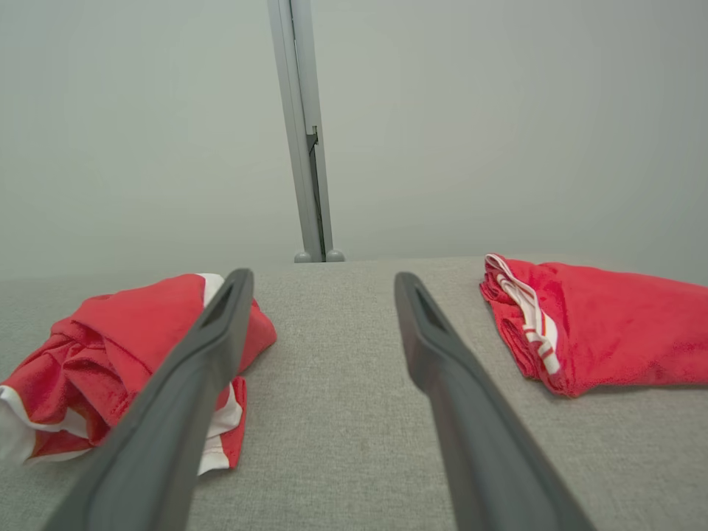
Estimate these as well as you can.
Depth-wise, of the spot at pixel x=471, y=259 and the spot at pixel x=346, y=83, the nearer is the spot at pixel x=471, y=259.
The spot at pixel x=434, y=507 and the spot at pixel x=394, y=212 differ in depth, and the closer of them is the spot at pixel x=434, y=507.
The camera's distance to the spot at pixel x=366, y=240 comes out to 75.5cm.
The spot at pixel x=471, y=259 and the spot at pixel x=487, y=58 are 35.7cm apart.
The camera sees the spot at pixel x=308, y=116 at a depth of 65.1cm.
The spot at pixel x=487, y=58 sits 58.9cm from the camera.
